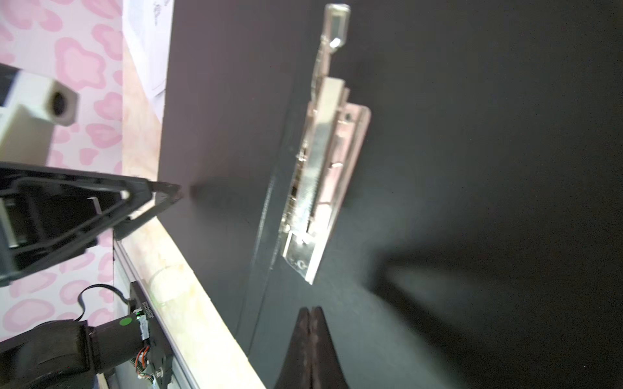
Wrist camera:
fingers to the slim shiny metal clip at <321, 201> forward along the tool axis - 1.8 in
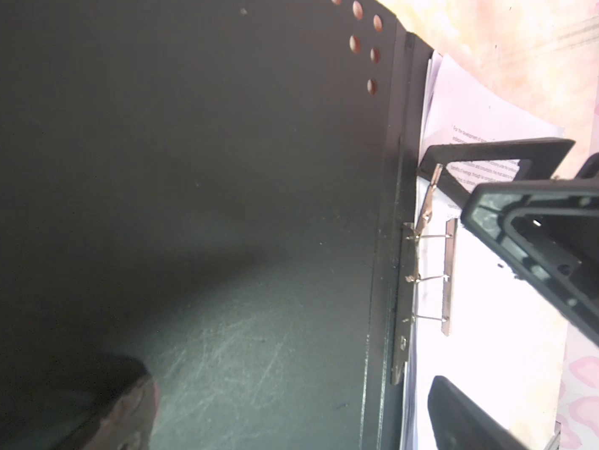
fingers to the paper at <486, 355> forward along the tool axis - 5.3 in
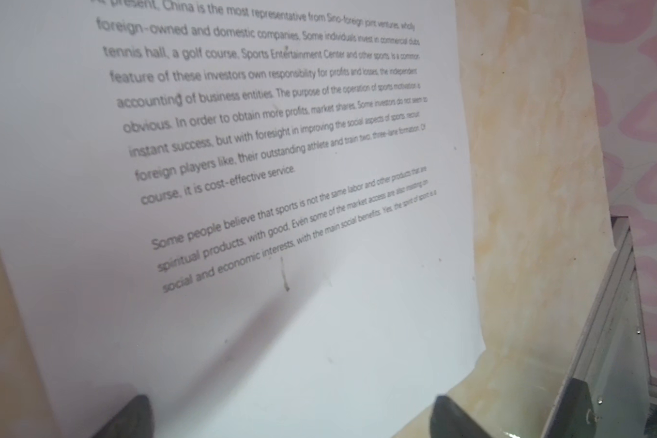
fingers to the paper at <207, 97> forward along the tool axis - 1.9 in
